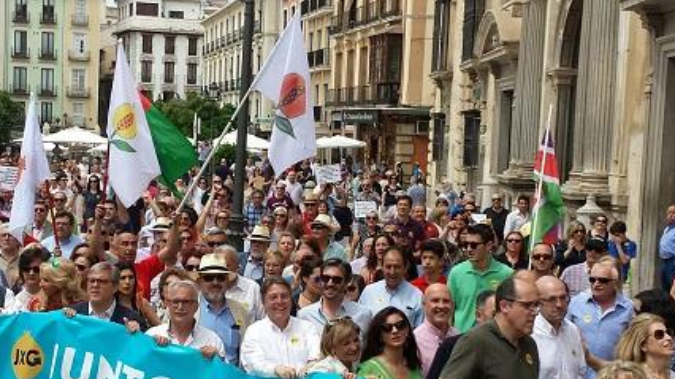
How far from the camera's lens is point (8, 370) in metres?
6.66

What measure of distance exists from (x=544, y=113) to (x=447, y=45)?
11.5m

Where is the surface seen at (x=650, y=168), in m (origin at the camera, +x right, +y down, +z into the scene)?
(3.98, -0.26, 17.63)

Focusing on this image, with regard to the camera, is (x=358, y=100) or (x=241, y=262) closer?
(x=241, y=262)

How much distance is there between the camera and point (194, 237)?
1169cm

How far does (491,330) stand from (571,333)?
5.26 feet

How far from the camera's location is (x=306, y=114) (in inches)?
488

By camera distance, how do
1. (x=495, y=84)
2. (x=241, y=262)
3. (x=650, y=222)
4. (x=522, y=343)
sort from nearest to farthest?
1. (x=522, y=343)
2. (x=241, y=262)
3. (x=650, y=222)
4. (x=495, y=84)

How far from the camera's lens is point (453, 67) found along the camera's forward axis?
33.2m

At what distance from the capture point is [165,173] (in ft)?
37.8

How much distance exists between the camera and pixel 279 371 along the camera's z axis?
19.6ft

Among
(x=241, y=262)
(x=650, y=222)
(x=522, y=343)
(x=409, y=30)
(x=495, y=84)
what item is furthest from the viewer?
(x=409, y=30)

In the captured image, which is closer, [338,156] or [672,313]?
[672,313]

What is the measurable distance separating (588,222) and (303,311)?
446 inches

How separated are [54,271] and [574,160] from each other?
1406 centimetres

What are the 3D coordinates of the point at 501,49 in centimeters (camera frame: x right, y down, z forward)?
(310, -263, 2614)

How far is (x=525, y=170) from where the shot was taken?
77.4ft

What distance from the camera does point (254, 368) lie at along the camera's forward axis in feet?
21.7

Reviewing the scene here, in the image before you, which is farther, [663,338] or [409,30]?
[409,30]

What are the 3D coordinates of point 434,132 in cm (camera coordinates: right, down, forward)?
(253, -148, 3590)

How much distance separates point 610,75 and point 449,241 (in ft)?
22.4

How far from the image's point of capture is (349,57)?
57.3 meters

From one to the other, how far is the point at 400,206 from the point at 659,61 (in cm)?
521
